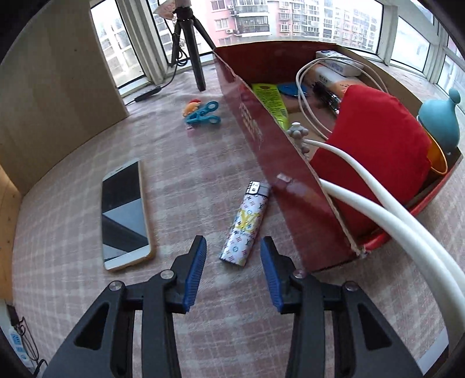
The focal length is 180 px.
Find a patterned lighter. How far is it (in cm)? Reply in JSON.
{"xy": [246, 224], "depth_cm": 15.3}
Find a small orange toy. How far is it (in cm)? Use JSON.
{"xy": [192, 106], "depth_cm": 24.5}
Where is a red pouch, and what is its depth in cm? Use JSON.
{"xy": [378, 140], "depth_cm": 9.1}
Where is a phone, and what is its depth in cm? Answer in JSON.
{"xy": [125, 212], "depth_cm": 17.9}
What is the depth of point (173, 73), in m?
0.367
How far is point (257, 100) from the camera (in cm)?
11.4
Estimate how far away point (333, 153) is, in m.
0.139
